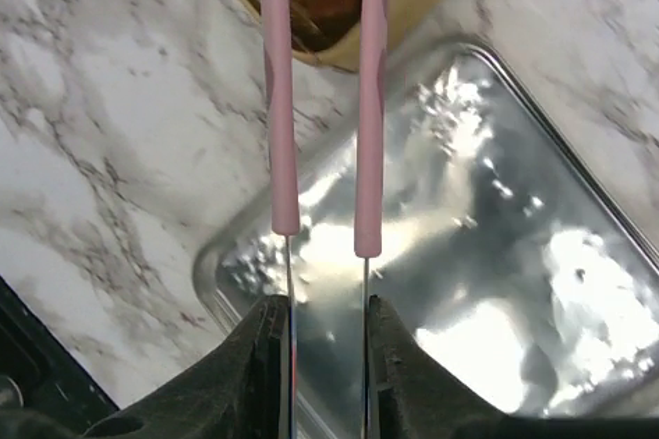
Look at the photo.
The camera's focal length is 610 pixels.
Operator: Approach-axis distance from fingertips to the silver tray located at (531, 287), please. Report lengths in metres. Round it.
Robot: 0.08
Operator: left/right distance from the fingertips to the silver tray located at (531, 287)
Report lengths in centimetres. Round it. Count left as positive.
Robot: -9
